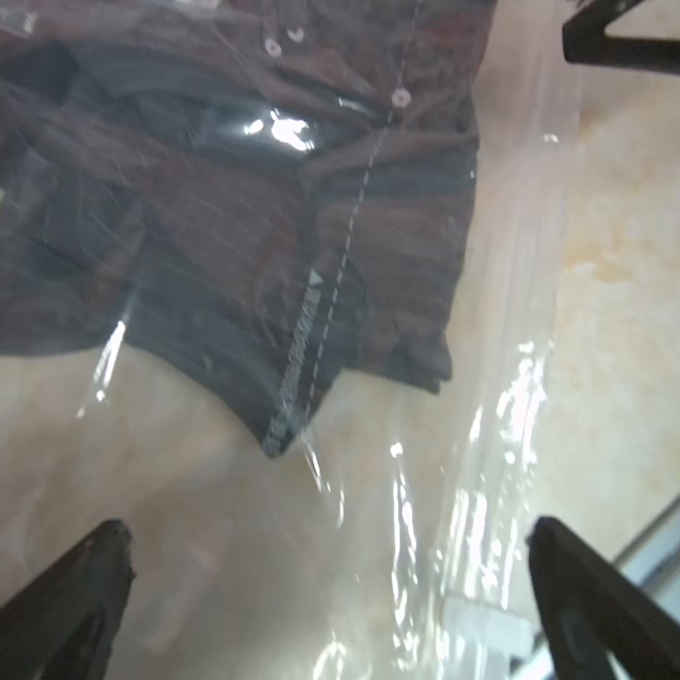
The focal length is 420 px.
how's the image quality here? it's a bit soft and blurry, with bright glare in places.
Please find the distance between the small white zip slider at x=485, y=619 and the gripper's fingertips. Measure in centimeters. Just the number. 13.9
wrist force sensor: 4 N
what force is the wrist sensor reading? the wrist force sensor reads 4 N.
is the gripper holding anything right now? no, nothing between the fingers
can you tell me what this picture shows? a clear plastic zip bag with dark folded fabric inside lies on a beige marbled surface, with two dark gripper fingertips at the bottom corners.
